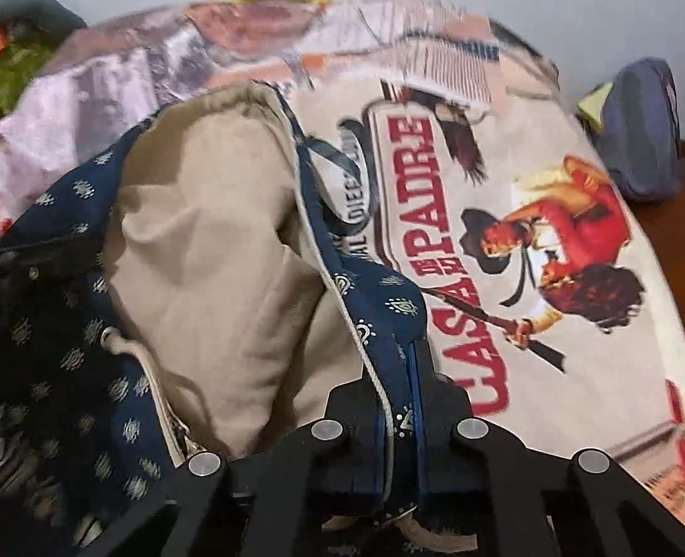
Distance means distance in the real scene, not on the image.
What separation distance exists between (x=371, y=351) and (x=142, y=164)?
18.7 centimetres

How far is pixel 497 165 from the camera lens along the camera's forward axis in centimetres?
30.2

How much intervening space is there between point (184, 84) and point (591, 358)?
0.491 metres

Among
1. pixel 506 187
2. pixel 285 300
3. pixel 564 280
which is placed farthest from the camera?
pixel 506 187

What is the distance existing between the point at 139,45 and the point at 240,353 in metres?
0.469

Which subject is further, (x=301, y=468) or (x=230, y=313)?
(x=230, y=313)

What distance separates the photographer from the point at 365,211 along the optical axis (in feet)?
0.939

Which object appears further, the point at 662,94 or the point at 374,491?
the point at 662,94

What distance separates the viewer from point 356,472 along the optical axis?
2.80 inches

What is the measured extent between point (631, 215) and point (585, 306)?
143 mm

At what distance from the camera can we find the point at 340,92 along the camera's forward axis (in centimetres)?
32.0

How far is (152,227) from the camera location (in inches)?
7.09

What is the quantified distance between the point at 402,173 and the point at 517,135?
12.4 cm

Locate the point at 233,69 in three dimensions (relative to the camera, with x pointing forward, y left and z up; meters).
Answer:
(0.415, 0.142, 0.253)

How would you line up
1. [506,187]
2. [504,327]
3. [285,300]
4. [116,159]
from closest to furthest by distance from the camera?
[285,300] < [116,159] < [504,327] < [506,187]

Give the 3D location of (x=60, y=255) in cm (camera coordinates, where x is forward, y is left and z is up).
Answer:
(14.2, 12.9, 0.8)

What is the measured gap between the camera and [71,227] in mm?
149

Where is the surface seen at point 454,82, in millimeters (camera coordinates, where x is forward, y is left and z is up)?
(333, -105, 191)

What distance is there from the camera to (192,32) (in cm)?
41.9

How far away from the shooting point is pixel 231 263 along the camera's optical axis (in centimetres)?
17.1

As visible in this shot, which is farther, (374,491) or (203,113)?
(203,113)

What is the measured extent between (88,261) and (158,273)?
0.126 feet

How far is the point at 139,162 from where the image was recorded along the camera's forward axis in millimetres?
205
